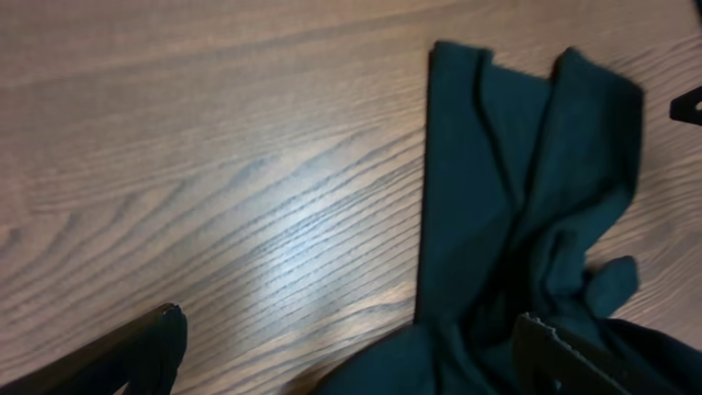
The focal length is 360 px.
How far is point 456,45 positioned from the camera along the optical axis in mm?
319

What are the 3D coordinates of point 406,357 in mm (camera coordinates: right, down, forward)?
(37, 110, 246)

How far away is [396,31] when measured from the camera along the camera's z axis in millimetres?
310

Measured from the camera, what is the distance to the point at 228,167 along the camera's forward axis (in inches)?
9.71

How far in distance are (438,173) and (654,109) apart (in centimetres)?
28.2

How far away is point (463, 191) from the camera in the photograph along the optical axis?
29.2 centimetres

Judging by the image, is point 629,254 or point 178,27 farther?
point 629,254

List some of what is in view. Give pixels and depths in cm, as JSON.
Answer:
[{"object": "cloth", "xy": [516, 175], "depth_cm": 31.0}]

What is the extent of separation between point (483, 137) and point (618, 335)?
0.184 metres

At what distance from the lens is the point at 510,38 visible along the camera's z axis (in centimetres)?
34.5

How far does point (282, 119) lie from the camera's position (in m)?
0.265

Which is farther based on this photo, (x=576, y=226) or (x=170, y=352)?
(x=576, y=226)

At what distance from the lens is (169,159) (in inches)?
9.34

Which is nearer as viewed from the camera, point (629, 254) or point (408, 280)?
point (408, 280)

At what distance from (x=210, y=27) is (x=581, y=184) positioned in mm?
340

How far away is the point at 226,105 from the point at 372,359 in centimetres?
20.4

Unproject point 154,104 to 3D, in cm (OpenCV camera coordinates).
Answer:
(-13.6, -6.4, 24.2)

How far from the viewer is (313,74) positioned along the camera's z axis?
0.916 ft
